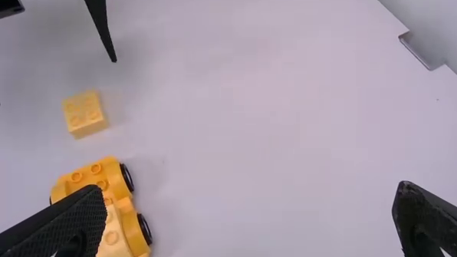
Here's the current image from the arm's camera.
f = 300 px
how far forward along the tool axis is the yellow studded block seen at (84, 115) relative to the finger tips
Approximately 17.7 cm.
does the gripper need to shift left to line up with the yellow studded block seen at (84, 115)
Yes.
